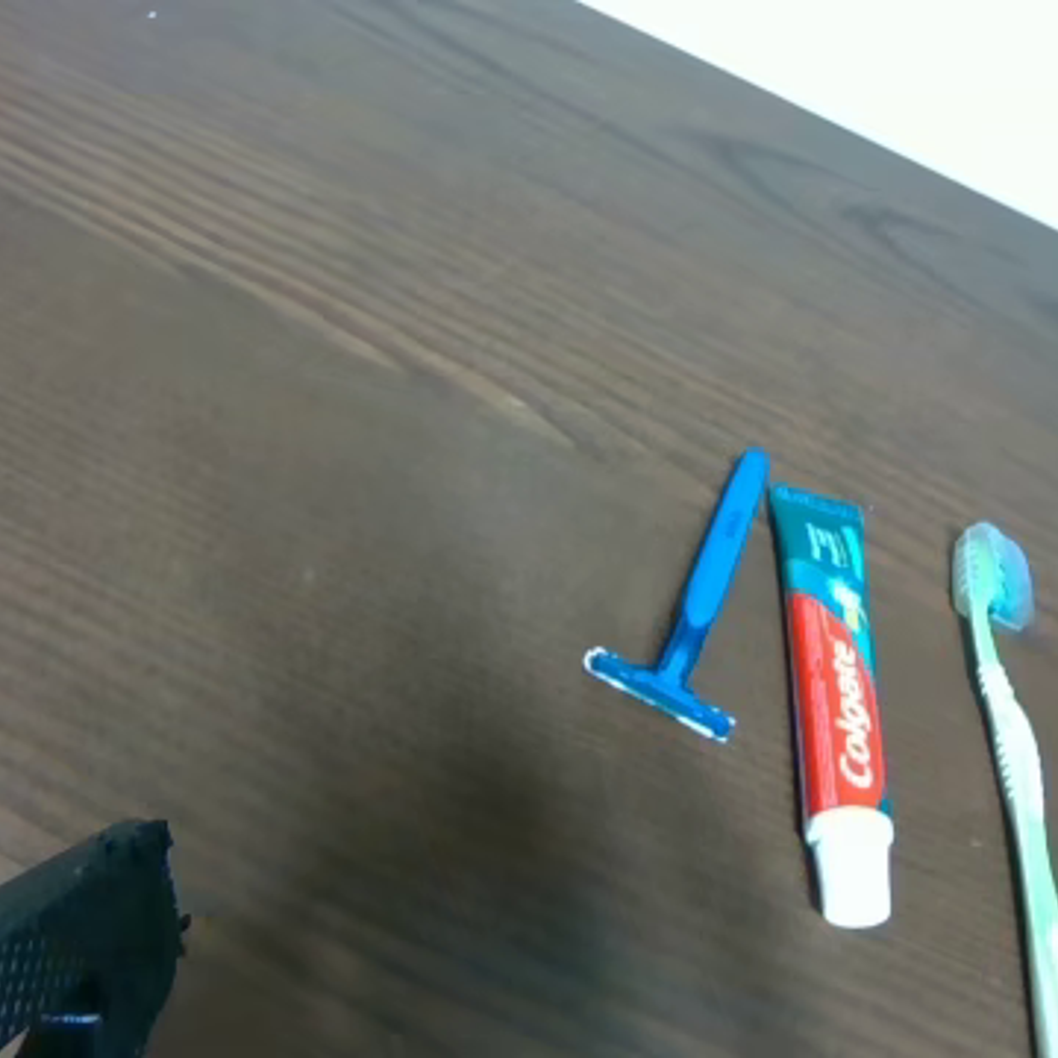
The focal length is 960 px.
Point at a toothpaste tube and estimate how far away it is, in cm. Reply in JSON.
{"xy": [818, 524], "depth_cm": 31.6}
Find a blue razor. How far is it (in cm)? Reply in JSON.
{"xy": [653, 686], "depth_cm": 26.1}
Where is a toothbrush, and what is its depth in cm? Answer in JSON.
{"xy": [994, 601], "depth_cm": 32.4}
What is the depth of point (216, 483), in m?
0.261
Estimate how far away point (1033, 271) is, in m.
0.523
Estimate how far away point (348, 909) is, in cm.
20.5
